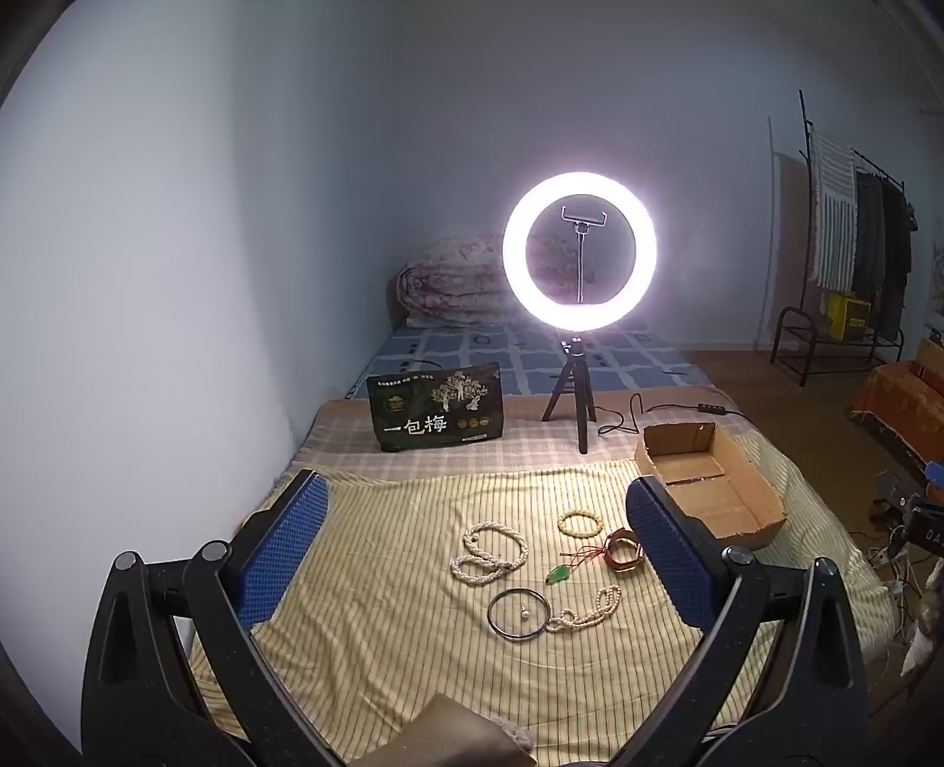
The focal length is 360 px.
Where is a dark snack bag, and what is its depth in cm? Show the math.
Position in the image: (420, 408)
Edge pixels: (371, 415), (502, 400)
Size in pixels = sqrt((502 - 371)**2 + (415 - 400)**2) = 132 px
Physical size ~ 23.7 cm
Distance from the camera = focal length * physical size / size in pixels = 360 * 23.7 / 132 = 64.6 cm
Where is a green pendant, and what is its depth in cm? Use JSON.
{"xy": [561, 571], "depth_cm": 39.7}
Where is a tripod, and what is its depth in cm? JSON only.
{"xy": [575, 371], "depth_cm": 63.1}
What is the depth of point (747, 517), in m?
0.41
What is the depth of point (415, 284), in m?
1.31
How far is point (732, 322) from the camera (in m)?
1.84
